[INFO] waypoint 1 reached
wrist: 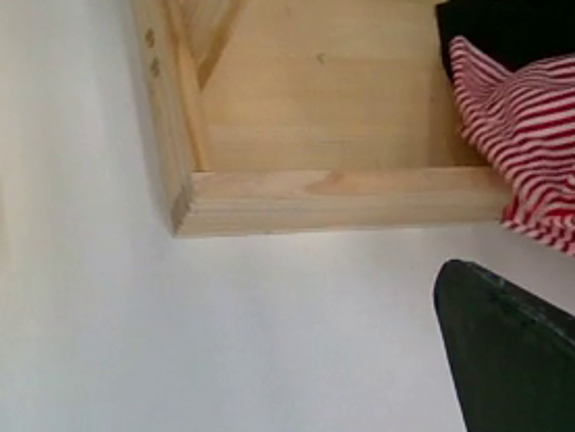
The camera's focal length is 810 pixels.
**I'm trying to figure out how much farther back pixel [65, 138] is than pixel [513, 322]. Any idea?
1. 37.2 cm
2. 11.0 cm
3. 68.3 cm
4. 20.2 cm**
1. 37.2 cm

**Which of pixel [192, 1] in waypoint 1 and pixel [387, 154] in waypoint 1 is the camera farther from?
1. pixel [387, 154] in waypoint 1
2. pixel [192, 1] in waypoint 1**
1. pixel [387, 154] in waypoint 1

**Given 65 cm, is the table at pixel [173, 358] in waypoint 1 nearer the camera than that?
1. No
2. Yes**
2. Yes

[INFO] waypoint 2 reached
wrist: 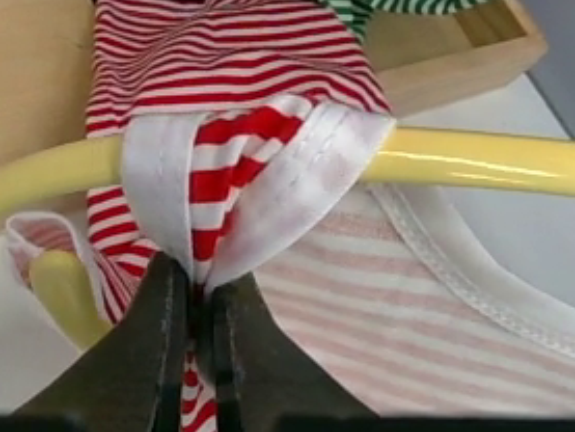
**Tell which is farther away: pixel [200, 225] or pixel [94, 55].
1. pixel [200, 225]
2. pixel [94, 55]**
2. pixel [94, 55]

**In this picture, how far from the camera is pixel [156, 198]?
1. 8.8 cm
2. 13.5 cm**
2. 13.5 cm

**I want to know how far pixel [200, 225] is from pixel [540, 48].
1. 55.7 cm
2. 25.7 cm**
1. 55.7 cm

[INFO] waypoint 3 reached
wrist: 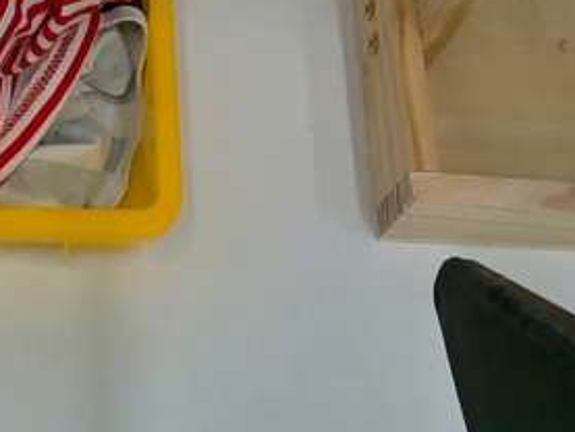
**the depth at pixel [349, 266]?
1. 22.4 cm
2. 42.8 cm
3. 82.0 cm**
2. 42.8 cm

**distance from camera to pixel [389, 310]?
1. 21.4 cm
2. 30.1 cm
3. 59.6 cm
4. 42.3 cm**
4. 42.3 cm

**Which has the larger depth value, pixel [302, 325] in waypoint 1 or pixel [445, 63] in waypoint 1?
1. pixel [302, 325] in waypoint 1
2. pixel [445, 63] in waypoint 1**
2. pixel [445, 63] in waypoint 1

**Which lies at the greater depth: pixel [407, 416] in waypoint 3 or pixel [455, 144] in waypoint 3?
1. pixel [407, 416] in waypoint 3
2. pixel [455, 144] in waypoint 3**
2. pixel [455, 144] in waypoint 3

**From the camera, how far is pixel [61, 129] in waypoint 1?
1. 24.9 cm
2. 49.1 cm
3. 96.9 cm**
2. 49.1 cm

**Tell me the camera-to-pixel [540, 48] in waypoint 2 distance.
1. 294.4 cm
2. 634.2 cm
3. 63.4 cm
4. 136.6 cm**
3. 63.4 cm

